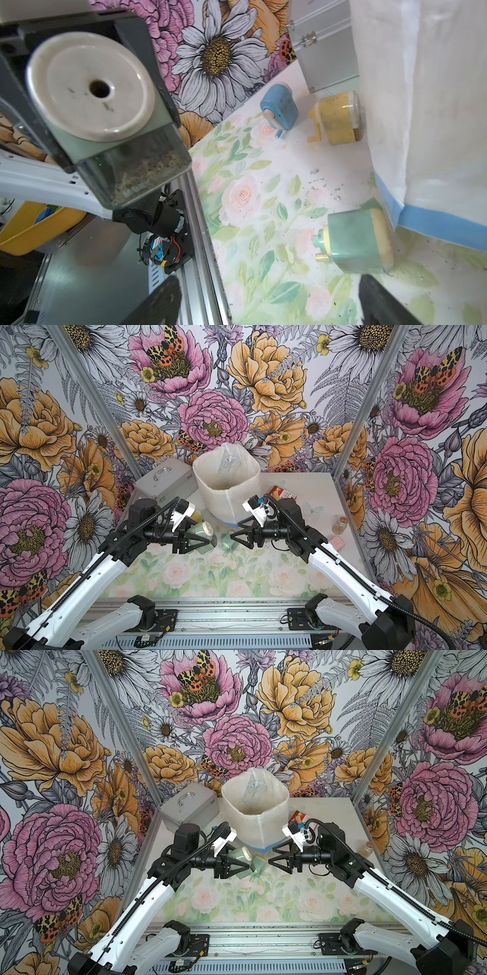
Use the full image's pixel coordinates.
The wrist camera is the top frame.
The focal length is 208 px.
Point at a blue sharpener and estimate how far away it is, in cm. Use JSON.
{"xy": [279, 107], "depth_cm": 44.5}
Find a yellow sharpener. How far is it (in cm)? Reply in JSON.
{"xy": [338, 117], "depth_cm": 36.4}
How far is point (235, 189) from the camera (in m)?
0.475
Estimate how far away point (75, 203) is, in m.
0.341
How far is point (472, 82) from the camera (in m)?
0.101
